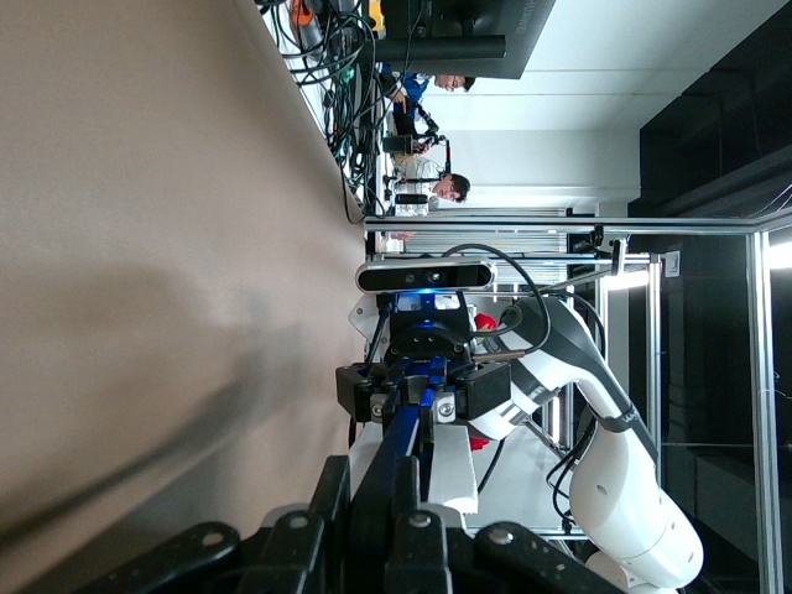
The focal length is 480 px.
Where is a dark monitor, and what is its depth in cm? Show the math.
Pixel: (436, 36)
Edges: (384, 39), (537, 39)
Size in pixels = 537 - 384 = 153 px
Actual size ≈ 30.8 cm
Distance = focal length * actual size / size in pixels = 480 * 30.8 / 153 = 96.6 cm
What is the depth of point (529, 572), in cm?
9.6
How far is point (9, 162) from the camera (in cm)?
20.2
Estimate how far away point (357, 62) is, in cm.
88.1
